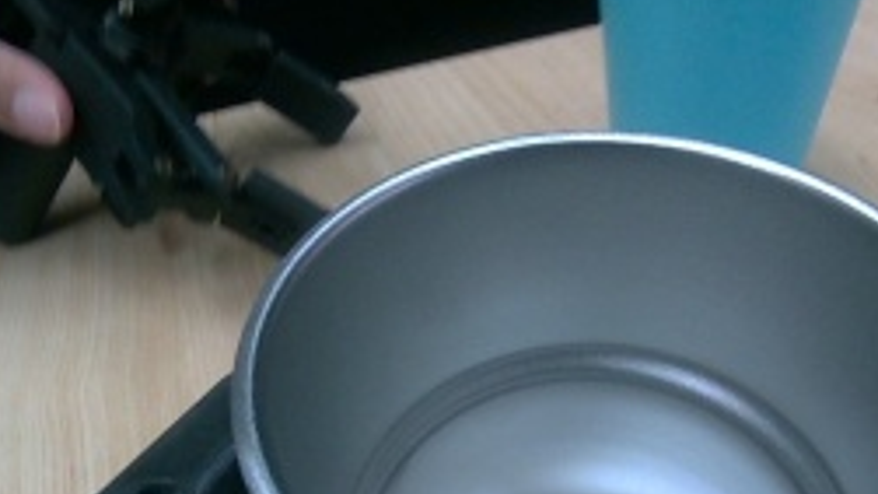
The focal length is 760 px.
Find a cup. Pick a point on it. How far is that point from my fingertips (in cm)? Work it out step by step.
Where the fingertips would meet: pixel (587, 408), depth ~ 11.2 cm
Cup: pixel (725, 15), depth ~ 19.8 cm
Forward = object depth - fingertip depth = 19.8 - 11.2 = 8.6 cm
Right of the fingertips ~ 4.3 cm
Down from the fingertips ~ -9.7 cm
Total distance = sqrt(forward**2 + right**2 + down**2) = sqrt(8.6**2 + 4.3**2 + (-9.7)**2) = 13.7 cm
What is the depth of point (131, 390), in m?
0.24
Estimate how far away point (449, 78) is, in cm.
39.7
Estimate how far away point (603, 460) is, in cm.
13.1
